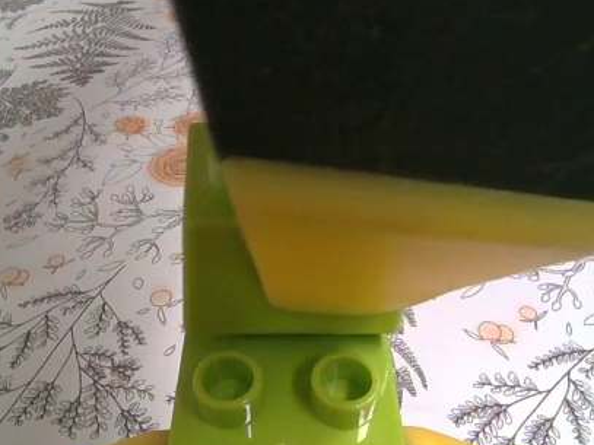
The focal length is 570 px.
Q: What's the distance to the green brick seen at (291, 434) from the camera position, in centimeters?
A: Around 7.4 centimeters.
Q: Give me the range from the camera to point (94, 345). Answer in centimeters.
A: Around 21.4 centimeters.
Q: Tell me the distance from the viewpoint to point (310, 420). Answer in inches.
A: Around 3.0 inches.
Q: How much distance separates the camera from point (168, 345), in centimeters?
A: Around 21.5 centimeters.
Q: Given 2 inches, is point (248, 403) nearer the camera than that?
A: No.
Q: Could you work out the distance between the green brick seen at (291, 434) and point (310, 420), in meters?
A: Around 0.003 meters.
